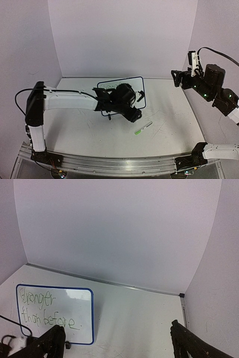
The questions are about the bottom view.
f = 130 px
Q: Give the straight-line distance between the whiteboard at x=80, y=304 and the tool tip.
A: roughly 13.4 inches
